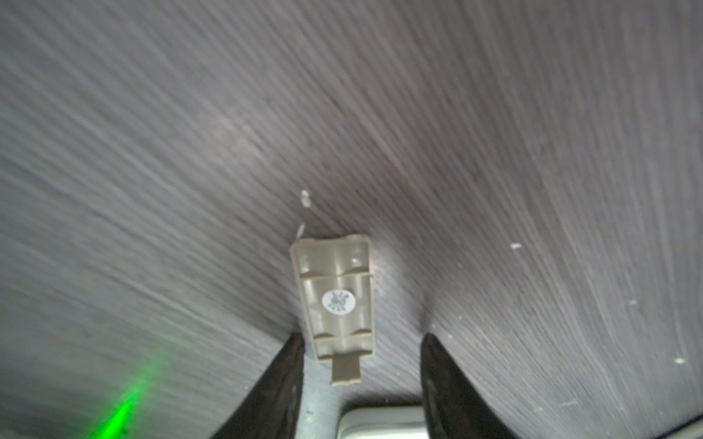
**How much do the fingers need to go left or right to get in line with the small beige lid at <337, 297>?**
left 0.007 m

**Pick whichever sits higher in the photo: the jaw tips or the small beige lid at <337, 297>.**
the small beige lid at <337, 297>

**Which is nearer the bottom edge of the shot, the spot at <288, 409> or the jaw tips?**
the spot at <288, 409>

